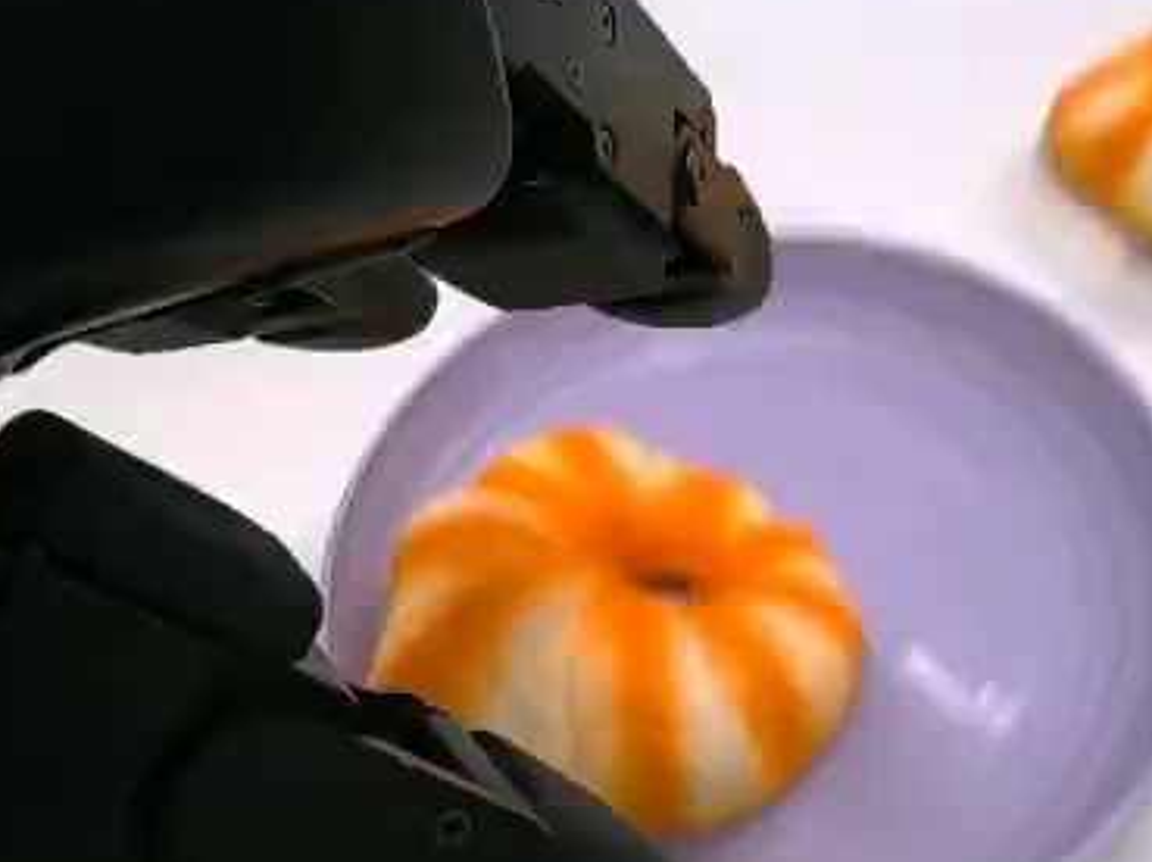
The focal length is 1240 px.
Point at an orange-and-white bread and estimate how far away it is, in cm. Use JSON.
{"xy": [613, 607], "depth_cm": 25.7}
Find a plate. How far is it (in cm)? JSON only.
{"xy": [988, 476], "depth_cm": 30.1}
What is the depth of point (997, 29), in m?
0.40
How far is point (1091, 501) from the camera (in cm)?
28.5
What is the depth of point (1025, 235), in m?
0.35
